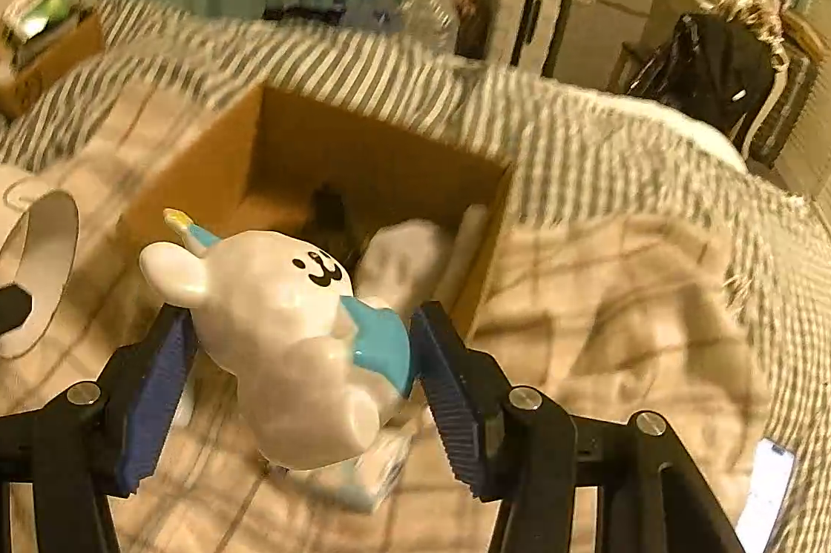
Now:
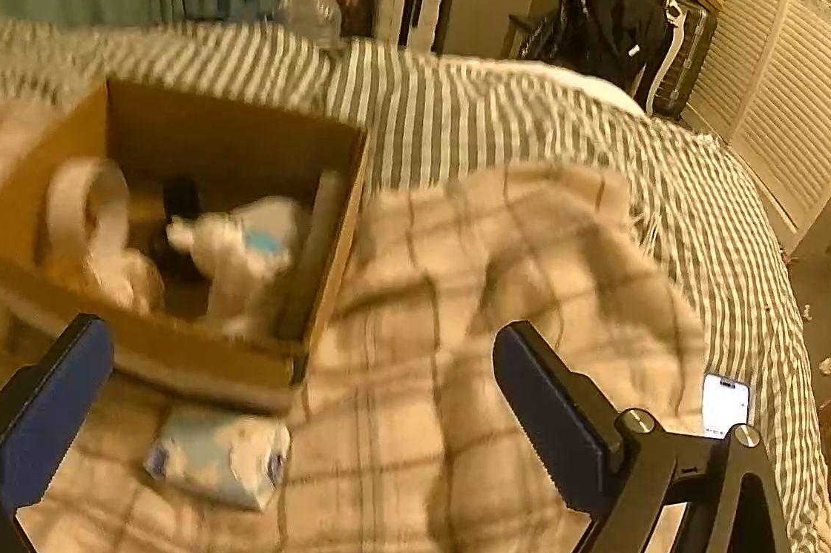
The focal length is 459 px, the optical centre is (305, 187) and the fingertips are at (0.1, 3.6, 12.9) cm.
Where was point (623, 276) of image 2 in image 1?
[712, 337]
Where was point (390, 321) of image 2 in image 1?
[508, 352]
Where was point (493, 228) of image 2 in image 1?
[608, 276]
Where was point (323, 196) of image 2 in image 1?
[467, 229]
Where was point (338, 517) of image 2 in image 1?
[439, 525]
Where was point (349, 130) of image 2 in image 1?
[491, 165]
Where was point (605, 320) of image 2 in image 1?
[690, 376]
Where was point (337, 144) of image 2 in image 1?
[482, 179]
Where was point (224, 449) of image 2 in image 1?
[351, 454]
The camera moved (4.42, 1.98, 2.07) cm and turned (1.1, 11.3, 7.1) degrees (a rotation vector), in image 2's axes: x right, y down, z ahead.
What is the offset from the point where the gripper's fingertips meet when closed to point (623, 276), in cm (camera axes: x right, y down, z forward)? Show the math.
In image 1: (712, 337)
Lens distortion: too large to triangulate
Estimated depth: about 26.1 cm
Right of the camera: about 22.4 cm
Down from the camera: about 6.3 cm
Offset = (right, down, depth) - fingertips = (22.4, 6.3, 26.1) - (0.1, 3.6, 12.9) = (22.3, 2.7, 13.2) cm
Would the fingertips close on that exact spot? no
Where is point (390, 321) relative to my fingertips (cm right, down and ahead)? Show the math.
In image 1: (508, 352)
Lens distortion: too large to triangulate
Estimated depth: about 30.8 cm
Right of the camera: about 6.0 cm
Down from the camera: about 9.4 cm
Offset = (right, down, depth) - fingertips = (6.0, 9.4, 30.8) - (0.1, 3.6, 12.9) = (5.9, 5.8, 17.9) cm
Would the fingertips close on that exact spot? no
